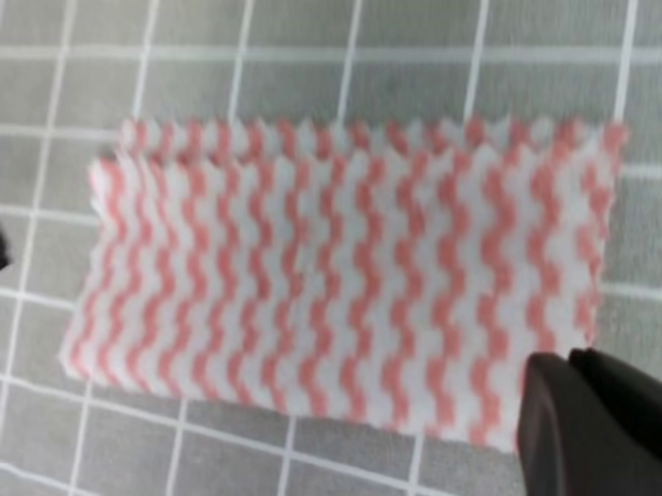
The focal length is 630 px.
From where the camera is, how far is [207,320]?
25.5 cm

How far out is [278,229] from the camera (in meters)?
0.246

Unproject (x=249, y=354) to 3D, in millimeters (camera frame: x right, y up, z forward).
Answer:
(-27, -35, 246)

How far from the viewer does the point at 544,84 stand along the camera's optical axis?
8.46 inches

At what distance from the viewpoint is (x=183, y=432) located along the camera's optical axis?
0.255m

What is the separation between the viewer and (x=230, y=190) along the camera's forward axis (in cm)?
25.5

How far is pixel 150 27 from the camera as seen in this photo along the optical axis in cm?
27.9

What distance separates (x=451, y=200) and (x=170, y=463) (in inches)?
5.99

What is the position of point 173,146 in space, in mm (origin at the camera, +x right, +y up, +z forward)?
(-62, 51, 268)

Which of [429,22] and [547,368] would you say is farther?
[429,22]

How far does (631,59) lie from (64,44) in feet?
0.792

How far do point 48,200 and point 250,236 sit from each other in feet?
0.355

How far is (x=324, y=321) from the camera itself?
9.30 inches

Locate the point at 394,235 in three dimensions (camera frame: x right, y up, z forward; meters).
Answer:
(0.027, 0.011, 0.229)

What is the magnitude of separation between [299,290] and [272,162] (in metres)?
0.052

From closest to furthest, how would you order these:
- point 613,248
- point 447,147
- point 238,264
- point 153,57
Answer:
1. point 613,248
2. point 447,147
3. point 238,264
4. point 153,57

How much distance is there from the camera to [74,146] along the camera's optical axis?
28.9 centimetres

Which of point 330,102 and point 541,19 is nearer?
point 541,19

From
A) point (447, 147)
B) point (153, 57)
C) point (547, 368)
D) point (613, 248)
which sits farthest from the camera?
point (153, 57)

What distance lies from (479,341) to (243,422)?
96 mm

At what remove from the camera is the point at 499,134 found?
21.9 centimetres

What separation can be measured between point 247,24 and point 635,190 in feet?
0.530

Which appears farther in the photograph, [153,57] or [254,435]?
[153,57]
